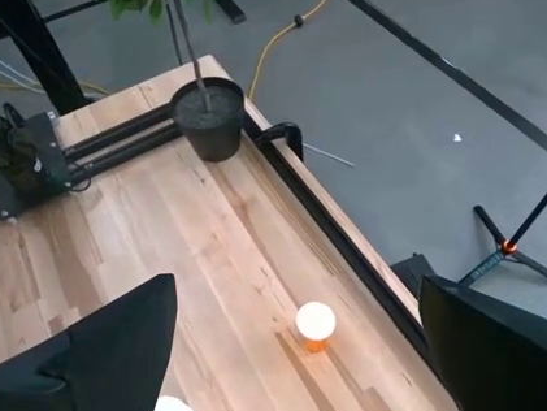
Q: How far must I translate sideways so my jaws align with the white cap at (316, 315)? Give it in centimeters. Tell me briefly.
A: Estimate: 4.8 cm right.
Q: Gripper vs the white cap at (316, 315) in the camera picture: move up or move down to point straight at it? Tell me briefly.
A: Down, toward the white cap at (316, 315).
Q: Is the gripper going to be short of the white cap at (316, 315) even after moving 55 cm in the direction it points? (yes/no)
A: No.
